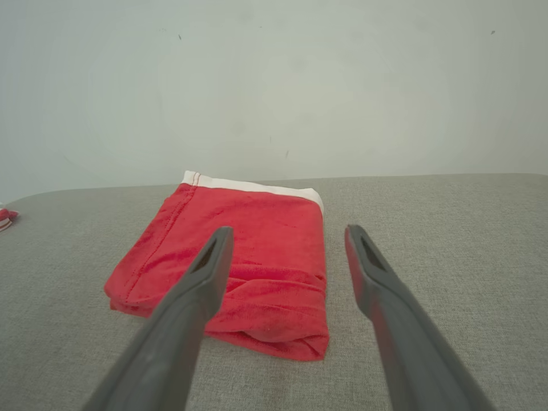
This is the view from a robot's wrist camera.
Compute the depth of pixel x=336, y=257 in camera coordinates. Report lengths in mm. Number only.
266
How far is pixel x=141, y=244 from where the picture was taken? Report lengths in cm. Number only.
24.3
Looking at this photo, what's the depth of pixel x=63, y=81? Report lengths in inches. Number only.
26.7
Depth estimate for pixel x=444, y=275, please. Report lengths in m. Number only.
0.225
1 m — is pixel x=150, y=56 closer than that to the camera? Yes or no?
Yes
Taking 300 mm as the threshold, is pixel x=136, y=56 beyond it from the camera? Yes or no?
Yes
